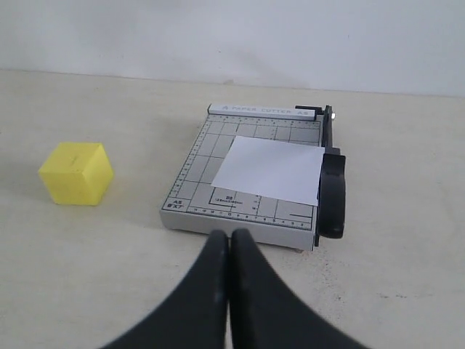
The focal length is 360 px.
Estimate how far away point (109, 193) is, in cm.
49.8
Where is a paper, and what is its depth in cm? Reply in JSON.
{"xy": [264, 167], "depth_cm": 45.7}
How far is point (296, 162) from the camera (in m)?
0.46
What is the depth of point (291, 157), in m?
0.47
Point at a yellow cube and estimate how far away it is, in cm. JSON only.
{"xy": [76, 174], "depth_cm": 44.4}
